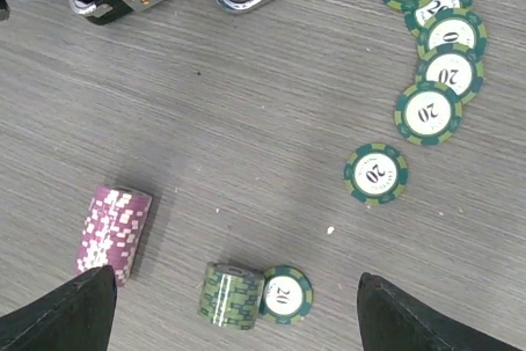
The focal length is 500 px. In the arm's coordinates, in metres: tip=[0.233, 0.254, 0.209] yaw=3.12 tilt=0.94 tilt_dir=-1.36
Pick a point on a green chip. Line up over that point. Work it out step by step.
Green chip: pixel (374, 173)
Where the gripper would land: (325, 257)
Error right in the image ≈ 0.033 m
Error up in the image ≈ 0.056 m
Image right, in the arm's axes = (cos(yaw), sin(yaw)) = (cos(3.12), sin(3.12)) = (-1.000, 0.022)
Image up, in the arm's axes = (-sin(yaw), cos(yaw)) = (-0.022, -1.000)
Move = error right × image right + error up × image up = 0.033 × (-1.000, 0.022) + 0.056 × (-0.022, -1.000) = (-0.034, -0.055) m
New position = tip + move = (0.233, 0.254) + (-0.034, -0.055) = (0.199, 0.199) m
Distance to move = √((-0.034)² + (-0.055)²) = 0.065 m
Already lined up (within 0.02 m)? 0.065 ≥ 0.02, so no
